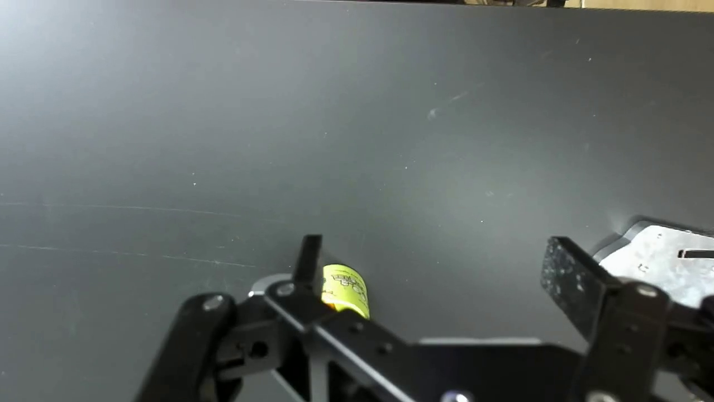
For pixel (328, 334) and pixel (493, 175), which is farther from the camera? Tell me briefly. Pixel (493, 175) is the farther one.
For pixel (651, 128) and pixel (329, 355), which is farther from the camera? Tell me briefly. Pixel (651, 128) is the farther one.
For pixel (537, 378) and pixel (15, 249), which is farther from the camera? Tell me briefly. Pixel (15, 249) is the farther one.
